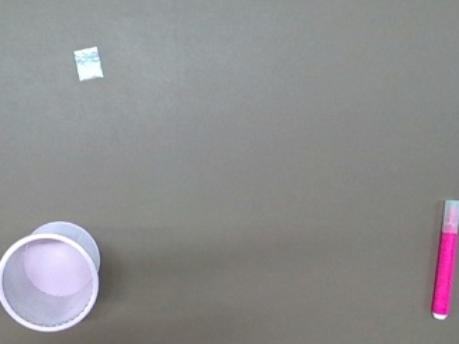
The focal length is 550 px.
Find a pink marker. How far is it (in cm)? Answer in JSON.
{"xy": [451, 205], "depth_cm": 58.3}
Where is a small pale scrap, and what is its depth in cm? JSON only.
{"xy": [85, 57], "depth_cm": 54.6}
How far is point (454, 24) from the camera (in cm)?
55.3
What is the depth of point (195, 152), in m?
0.567
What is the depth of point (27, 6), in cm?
53.6
